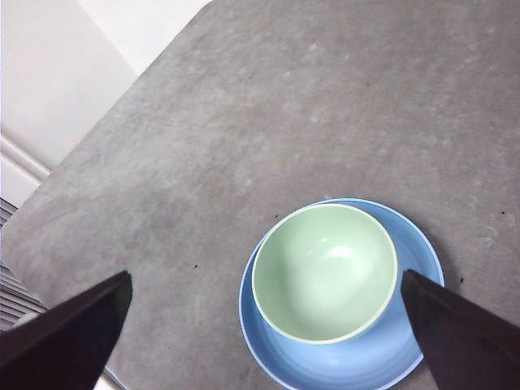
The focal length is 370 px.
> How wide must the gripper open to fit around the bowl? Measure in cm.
approx. 13.5 cm
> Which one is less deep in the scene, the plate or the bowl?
the plate
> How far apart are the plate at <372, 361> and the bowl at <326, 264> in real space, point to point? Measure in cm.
approx. 10.3 cm
